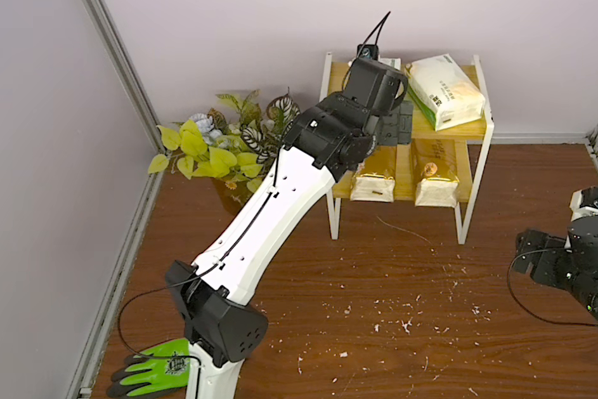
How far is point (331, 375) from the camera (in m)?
0.850
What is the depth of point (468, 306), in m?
0.935
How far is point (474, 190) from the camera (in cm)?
87.9
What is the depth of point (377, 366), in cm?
86.2
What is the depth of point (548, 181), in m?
1.185
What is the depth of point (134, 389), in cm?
82.1
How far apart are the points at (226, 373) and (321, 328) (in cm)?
37.5
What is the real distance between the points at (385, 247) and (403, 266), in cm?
6.1
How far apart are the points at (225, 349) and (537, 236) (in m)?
0.428
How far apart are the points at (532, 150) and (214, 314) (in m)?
0.993
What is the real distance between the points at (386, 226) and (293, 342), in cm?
33.2
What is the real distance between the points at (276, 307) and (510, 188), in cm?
62.7
